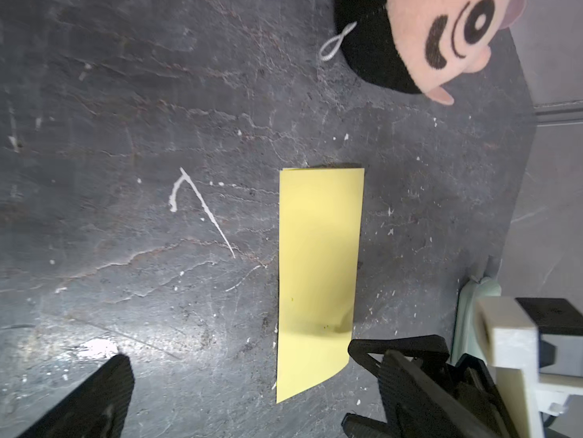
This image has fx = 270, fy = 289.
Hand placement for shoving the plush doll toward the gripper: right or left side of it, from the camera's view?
right
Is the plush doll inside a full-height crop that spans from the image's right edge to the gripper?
yes
